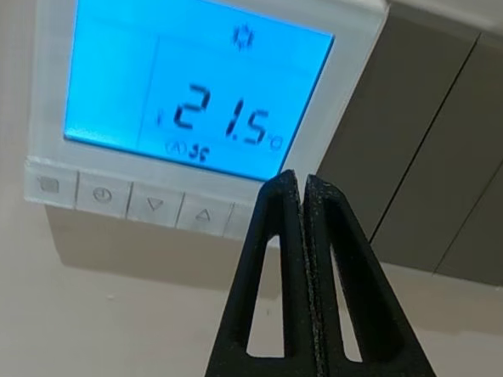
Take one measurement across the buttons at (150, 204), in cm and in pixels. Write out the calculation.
True span ≈ 1.6 cm
Edge pixels: (130, 200), (179, 212)
Span in pixels = √((179 − 130)² + (212 − 200)²) = 50 px
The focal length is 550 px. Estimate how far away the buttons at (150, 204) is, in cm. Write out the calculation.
Depth = focal length × true span / span in pixels = 550 × 1.6 / 50 = 17.6 cm
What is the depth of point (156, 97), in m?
0.154
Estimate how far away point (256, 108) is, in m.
0.158
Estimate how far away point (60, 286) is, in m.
0.221
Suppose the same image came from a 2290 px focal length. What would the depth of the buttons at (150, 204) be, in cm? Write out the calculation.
Depth = focal length × true span / span in pixels = 2290 × 1.6 / 50 = 73.3 cm
